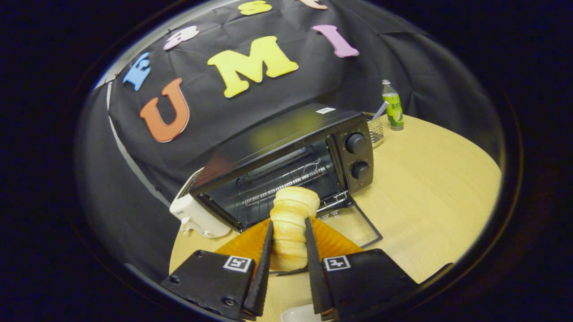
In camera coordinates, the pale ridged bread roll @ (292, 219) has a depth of 0.13 m.
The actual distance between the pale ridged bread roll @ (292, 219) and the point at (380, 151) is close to 0.38 m.
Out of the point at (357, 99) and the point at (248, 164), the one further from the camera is the point at (357, 99).
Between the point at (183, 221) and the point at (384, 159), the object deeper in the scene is the point at (384, 159).
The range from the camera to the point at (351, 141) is 0.20 m.
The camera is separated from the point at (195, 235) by 0.32 m.
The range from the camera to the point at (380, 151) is 0.37 m.
